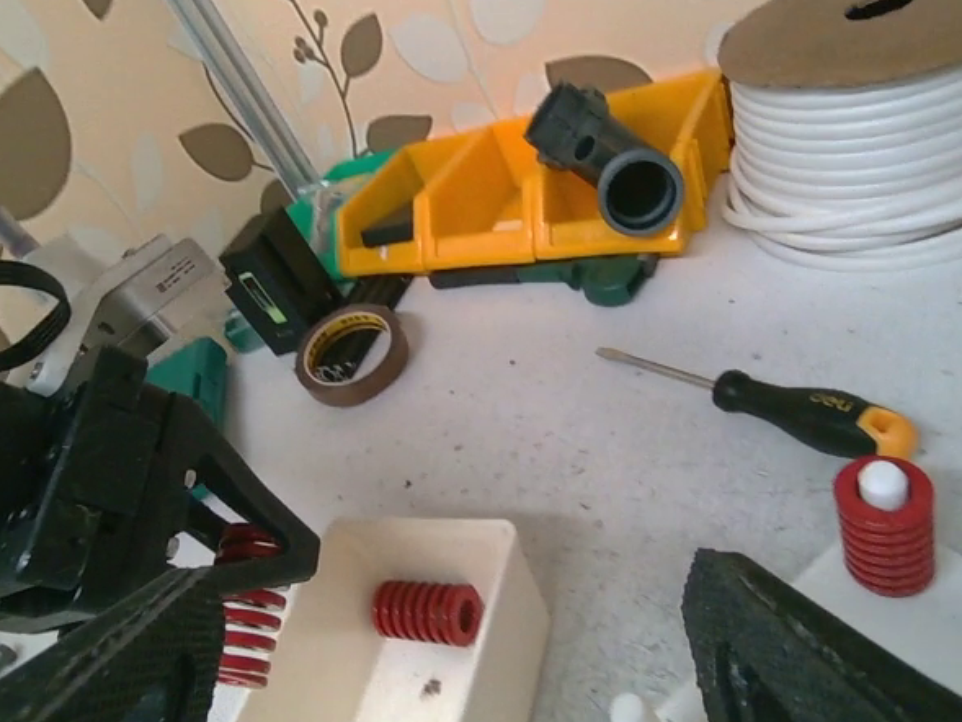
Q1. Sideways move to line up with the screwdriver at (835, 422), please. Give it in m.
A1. right 0.184 metres

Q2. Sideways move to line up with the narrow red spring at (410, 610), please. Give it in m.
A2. left 0.017 metres

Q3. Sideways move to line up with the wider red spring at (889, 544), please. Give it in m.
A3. right 0.160 metres

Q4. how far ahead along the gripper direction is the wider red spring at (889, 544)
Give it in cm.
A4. about 10.6 centimetres

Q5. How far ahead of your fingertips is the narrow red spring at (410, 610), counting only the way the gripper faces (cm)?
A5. about 16.2 centimetres

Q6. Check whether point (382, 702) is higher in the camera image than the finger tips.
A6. no

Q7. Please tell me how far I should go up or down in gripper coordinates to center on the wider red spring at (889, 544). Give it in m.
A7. down 0.085 metres

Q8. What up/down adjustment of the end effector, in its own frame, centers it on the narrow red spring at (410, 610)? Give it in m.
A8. down 0.181 metres

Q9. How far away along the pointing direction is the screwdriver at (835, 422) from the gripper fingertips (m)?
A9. about 0.187 metres

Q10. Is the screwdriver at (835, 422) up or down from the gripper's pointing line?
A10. down

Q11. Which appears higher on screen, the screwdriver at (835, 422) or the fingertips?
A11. the screwdriver at (835, 422)

